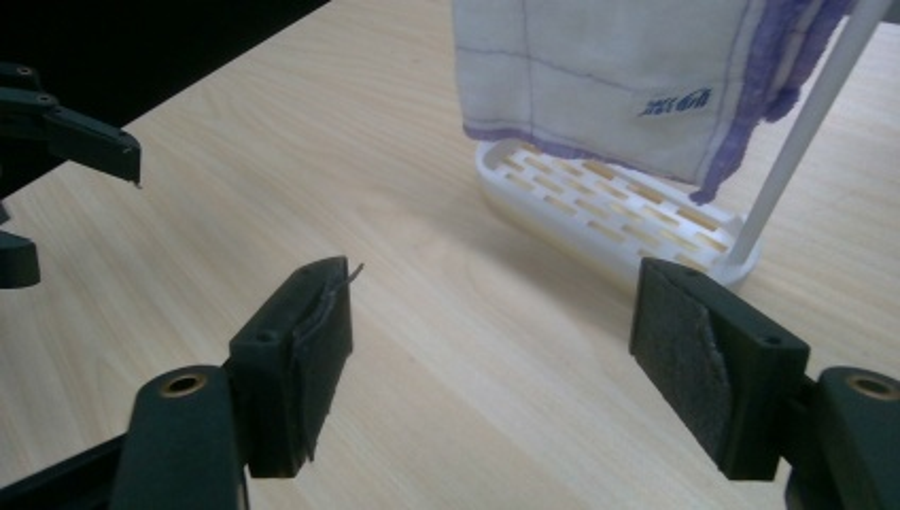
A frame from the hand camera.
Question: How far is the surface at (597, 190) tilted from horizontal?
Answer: 0 deg

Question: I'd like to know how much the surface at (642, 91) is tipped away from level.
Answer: 86 deg

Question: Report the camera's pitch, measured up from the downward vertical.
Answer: 38 deg

